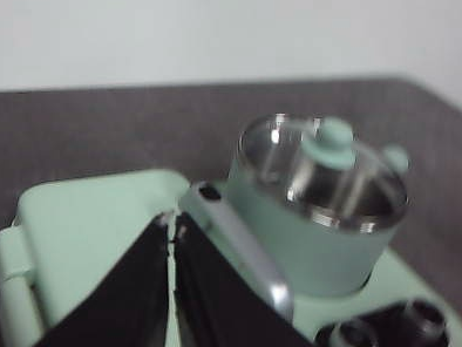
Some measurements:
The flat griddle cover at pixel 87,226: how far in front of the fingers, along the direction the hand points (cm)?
Estimated 27.1 centimetres.
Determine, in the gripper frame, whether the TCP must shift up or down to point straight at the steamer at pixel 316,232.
In the tool frame, pointing straight at the steamer at pixel 316,232 requires the gripper to move down.
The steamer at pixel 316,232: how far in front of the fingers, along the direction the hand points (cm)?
Estimated 26.0 centimetres.
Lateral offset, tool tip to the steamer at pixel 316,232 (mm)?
That's 114 millimetres to the right.
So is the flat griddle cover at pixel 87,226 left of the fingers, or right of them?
I'm going with left.
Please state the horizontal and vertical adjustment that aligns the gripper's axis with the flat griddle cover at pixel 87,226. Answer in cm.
Move 7.1 centimetres to the left and 17.8 centimetres down.
